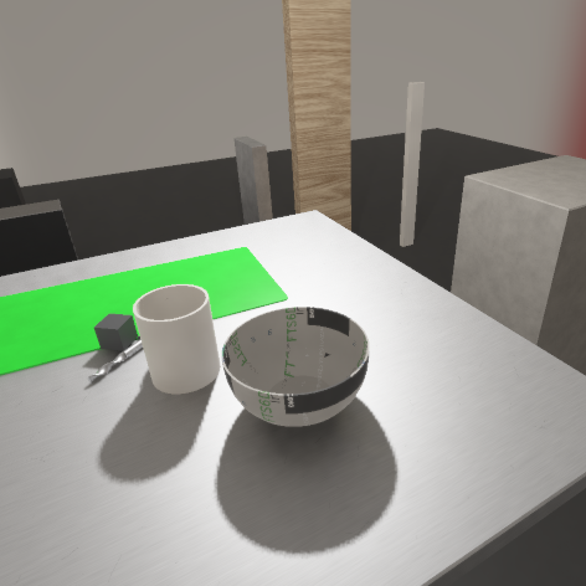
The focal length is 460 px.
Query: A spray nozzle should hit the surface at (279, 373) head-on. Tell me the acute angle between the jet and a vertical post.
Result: 37 deg.
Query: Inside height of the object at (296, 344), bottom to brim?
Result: 72 millimeters.
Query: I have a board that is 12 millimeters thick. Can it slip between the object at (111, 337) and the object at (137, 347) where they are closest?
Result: No.
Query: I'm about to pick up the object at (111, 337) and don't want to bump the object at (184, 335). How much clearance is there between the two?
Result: 46 millimeters.
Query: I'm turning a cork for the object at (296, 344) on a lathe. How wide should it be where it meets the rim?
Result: 147 millimeters.
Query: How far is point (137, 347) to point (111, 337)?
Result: 34 millimeters.
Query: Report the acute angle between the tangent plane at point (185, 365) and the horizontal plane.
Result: 90 deg.
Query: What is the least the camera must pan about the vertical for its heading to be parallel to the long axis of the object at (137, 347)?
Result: 32 deg.
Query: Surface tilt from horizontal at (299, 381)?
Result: 1 deg.
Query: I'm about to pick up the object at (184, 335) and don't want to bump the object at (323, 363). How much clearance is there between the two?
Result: 35 millimeters.
